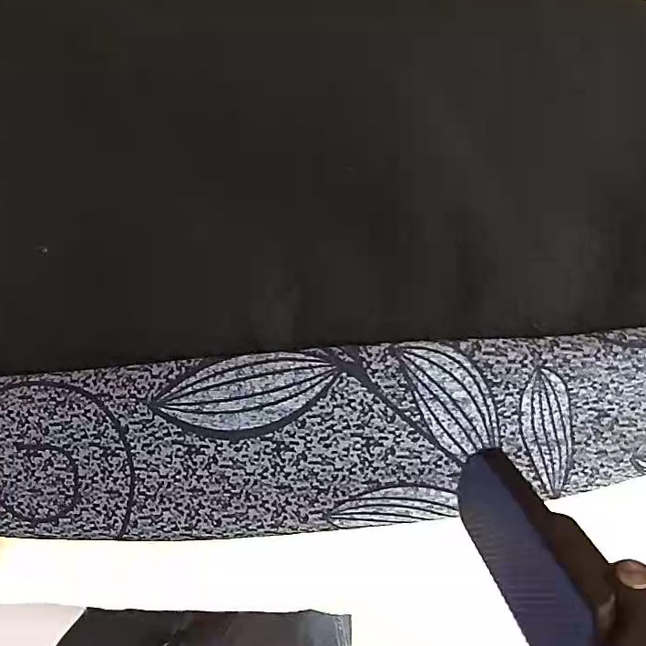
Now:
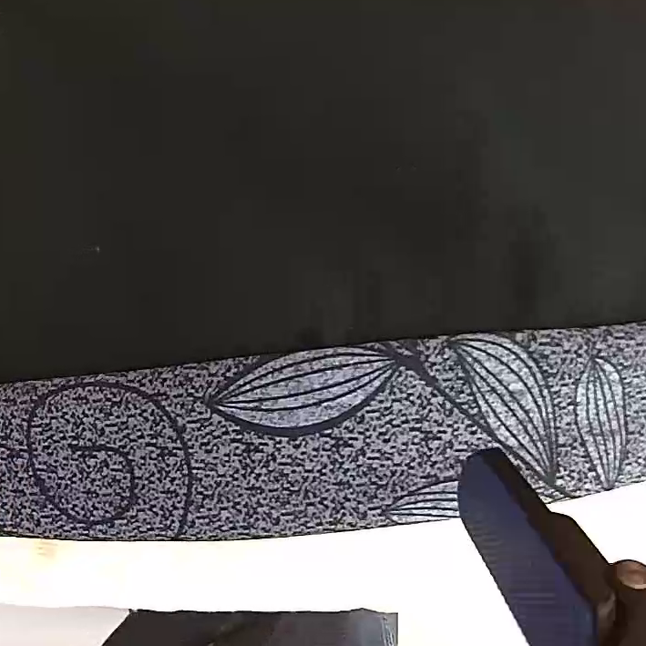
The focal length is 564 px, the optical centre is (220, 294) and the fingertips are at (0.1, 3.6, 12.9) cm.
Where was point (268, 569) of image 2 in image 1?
[213, 570]
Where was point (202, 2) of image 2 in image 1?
[161, 2]
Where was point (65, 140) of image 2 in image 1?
[19, 137]
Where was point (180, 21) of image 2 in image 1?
[139, 21]
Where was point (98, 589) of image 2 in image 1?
[44, 587]
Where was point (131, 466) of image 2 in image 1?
[75, 466]
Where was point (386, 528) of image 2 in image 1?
[327, 532]
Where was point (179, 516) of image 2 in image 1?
[122, 515]
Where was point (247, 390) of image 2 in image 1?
[189, 393]
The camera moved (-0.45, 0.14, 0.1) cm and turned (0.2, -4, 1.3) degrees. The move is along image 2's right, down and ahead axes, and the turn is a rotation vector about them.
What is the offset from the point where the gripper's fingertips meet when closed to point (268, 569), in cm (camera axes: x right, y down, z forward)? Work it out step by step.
In image 1: (213, 570)
Lens distortion: too large to triangulate
Depth by eye ≈ 16.1 cm
Right of the camera ≈ 1.5 cm
Down from the camera ≈ 8.6 cm
From the fingertips = (right, down, depth) − fingertips = (1.5, 8.6, 16.1) − (0.1, 3.6, 12.9) = (1.4, 5.0, 3.2) cm
Between the fingers? no
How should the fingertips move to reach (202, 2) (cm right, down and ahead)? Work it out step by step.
In image 1: (161, 2)
Lens distortion: too large to triangulate
Depth by eye ≈ 14.1 cm
Right of the camera ≈ -0.5 cm
Down from the camera ≈ -8.1 cm
From the fingertips = (right, down, depth) − fingertips = (-0.5, -8.1, 14.1) − (0.1, 3.6, 12.9) = (-0.6, -11.7, 1.2) cm
Between the fingers? no
